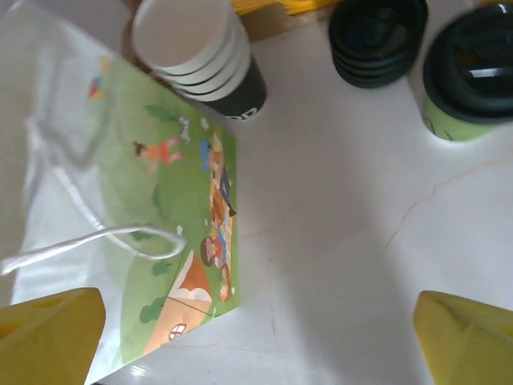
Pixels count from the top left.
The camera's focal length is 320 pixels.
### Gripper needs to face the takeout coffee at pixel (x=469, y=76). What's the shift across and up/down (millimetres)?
Right by 144 mm, then up by 47 mm.

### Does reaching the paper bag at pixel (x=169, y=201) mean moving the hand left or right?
Left.

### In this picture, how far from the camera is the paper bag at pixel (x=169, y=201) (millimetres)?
Approx. 252 mm.

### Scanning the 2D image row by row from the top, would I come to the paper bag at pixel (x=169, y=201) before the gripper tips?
Yes.

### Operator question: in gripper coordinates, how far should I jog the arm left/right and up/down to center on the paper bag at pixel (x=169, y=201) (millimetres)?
Left by 71 mm, then down by 48 mm.

